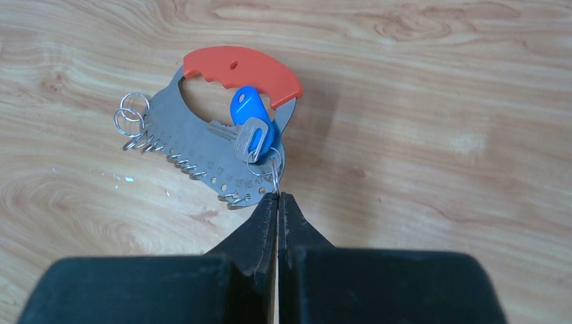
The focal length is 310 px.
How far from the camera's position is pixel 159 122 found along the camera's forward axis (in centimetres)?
21.4

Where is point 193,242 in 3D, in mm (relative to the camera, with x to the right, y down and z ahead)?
(-67, 58, 220)

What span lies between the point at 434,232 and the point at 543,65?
0.12 meters

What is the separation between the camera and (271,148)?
162 mm

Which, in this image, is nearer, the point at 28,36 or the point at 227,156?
the point at 227,156

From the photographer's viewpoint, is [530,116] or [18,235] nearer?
[530,116]

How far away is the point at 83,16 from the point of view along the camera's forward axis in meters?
0.27

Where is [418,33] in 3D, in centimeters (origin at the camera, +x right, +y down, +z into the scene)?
(8.5, -8.3, 19.9)

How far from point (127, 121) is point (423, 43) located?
227 mm

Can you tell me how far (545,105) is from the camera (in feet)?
0.58

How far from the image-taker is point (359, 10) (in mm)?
210

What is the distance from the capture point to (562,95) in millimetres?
176

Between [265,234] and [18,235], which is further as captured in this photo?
[18,235]

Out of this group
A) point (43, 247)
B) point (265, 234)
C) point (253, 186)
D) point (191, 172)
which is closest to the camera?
point (265, 234)

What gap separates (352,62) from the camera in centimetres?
20.7

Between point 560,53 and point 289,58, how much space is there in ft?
0.52

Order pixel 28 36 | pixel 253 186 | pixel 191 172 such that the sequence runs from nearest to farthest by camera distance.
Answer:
1. pixel 253 186
2. pixel 191 172
3. pixel 28 36

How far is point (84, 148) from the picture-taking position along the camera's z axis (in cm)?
25.4

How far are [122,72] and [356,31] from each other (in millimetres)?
192

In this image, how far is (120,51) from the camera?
25.6 centimetres

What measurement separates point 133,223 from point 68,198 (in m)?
0.07

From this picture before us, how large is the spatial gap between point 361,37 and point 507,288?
174 millimetres

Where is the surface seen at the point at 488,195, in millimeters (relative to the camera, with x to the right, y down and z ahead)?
(117, 19, 179)
